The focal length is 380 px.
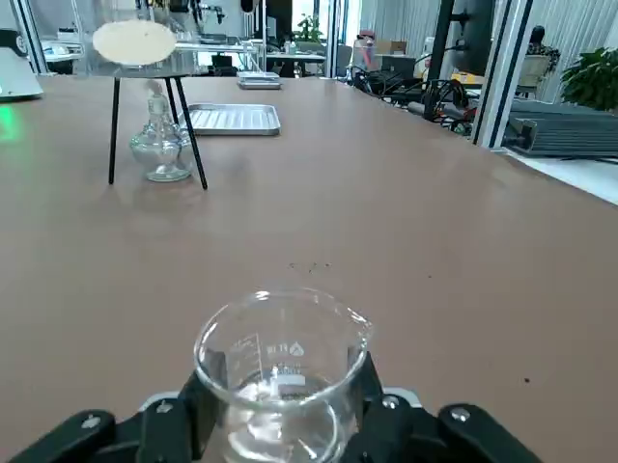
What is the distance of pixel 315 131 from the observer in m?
0.736

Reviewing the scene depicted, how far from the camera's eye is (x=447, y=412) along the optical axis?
3.96 inches

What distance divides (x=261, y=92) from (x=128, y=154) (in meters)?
0.730

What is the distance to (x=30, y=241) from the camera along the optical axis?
32.0cm

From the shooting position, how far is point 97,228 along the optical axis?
0.346m

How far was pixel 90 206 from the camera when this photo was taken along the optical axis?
38.6cm

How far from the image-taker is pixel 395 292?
0.277 metres

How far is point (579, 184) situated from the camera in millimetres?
533

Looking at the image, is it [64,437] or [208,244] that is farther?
[208,244]

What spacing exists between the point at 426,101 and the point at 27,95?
3.232 feet

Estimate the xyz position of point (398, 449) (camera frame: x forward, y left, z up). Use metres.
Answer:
(0.079, -0.019, -0.046)

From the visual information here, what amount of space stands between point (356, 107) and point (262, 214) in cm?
71.9

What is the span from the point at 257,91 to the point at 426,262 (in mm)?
1051

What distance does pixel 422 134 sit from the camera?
0.751 metres

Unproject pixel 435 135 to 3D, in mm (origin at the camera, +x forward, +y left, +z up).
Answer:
(746, -250, 196)

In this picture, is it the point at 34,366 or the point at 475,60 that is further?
the point at 475,60
